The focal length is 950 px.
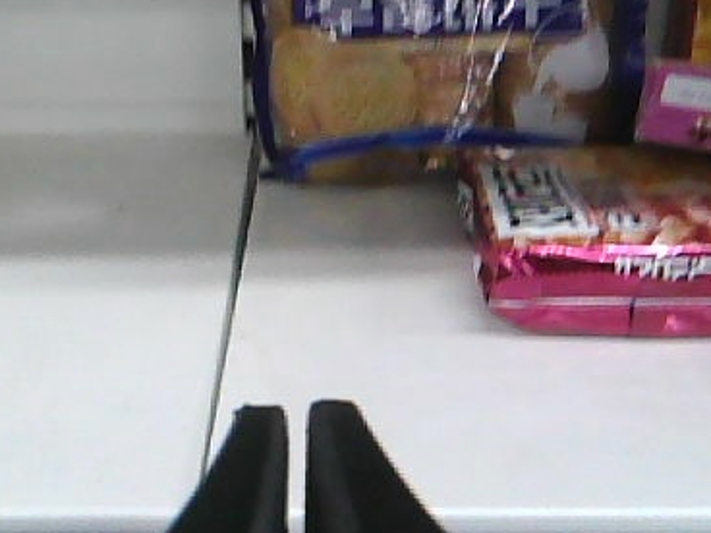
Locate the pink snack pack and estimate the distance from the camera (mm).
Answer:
[663, 244], 331 mm

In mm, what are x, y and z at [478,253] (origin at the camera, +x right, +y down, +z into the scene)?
(45, -5, 359)

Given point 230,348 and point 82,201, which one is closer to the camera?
point 230,348

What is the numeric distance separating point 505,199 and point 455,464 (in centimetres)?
11.9

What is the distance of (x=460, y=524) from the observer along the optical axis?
0.272 metres

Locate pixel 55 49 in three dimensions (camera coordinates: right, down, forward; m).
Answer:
(-0.178, -0.129, 0.551)

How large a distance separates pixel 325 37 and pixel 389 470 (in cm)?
38.4

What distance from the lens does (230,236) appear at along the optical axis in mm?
445

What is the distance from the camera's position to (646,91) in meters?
0.394

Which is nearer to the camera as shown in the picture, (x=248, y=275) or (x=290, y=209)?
(x=248, y=275)

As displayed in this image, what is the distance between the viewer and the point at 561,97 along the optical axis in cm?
46.6

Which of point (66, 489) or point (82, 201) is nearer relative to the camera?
point (66, 489)

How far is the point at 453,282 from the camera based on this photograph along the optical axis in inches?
15.56

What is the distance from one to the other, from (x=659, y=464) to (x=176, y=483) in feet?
0.476

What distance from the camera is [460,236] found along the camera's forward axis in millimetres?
436

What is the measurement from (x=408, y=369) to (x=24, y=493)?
13.4 cm

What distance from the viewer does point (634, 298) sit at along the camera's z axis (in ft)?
1.114

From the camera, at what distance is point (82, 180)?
0.508 meters
